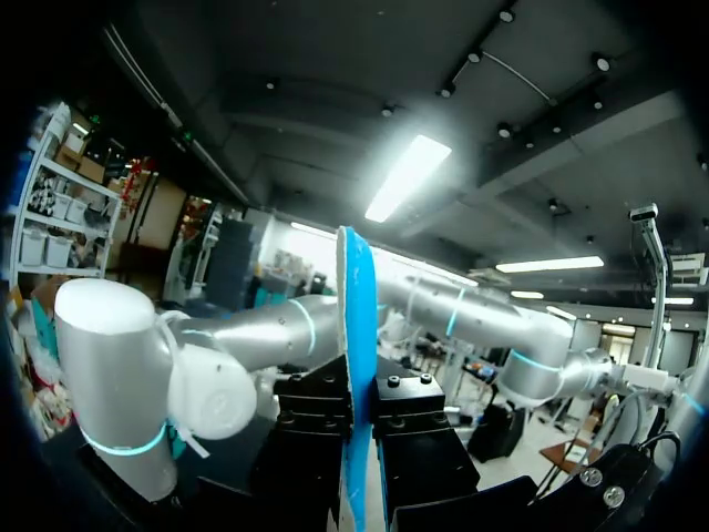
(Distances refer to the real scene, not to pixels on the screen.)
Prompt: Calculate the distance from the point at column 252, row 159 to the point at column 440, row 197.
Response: 321 cm.

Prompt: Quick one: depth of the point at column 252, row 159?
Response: 345 cm.

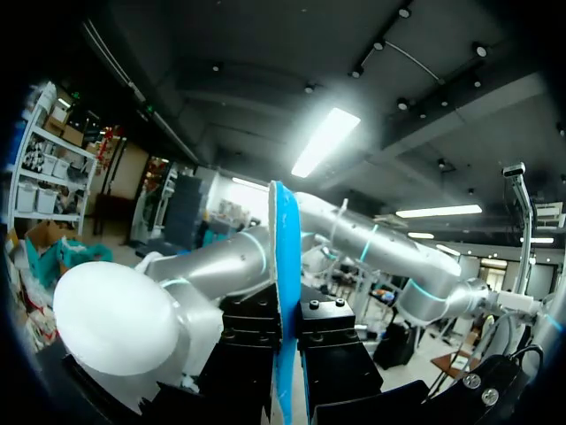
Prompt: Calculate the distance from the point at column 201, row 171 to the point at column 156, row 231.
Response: 205 cm.

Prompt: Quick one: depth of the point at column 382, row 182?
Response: 347 cm.

